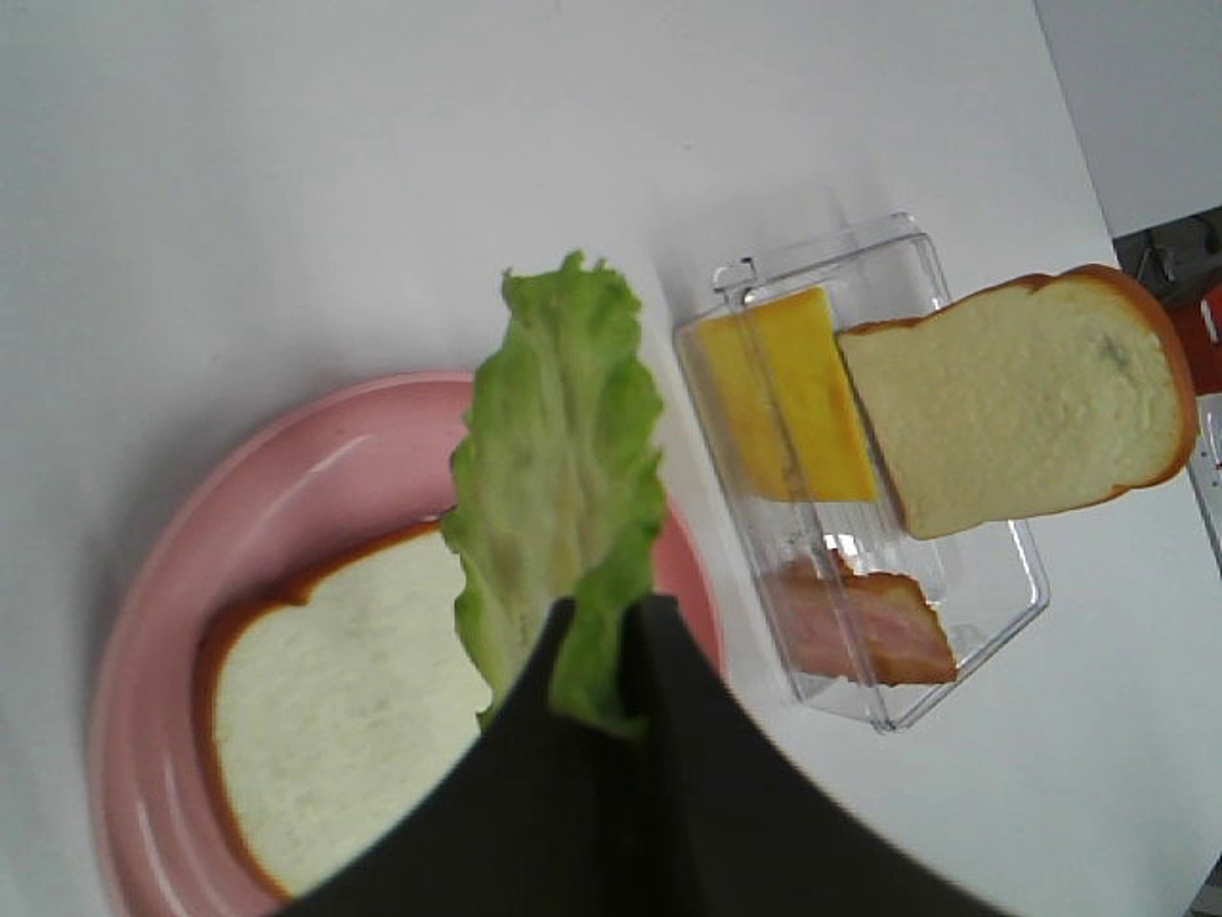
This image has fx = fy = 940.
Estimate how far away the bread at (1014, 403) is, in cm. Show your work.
True span: about 13.2 cm
Edges: (879, 444), (1180, 353)
Apparent span = sqrt((1180 - 879)^2 + (444 - 353)^2) = 314 px
Depth = focal length * true span / apparent span = 940 * 13.2 / 314 = 39.5 cm
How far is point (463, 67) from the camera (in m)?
0.369
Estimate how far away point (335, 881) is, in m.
0.063
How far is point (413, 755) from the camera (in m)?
0.284
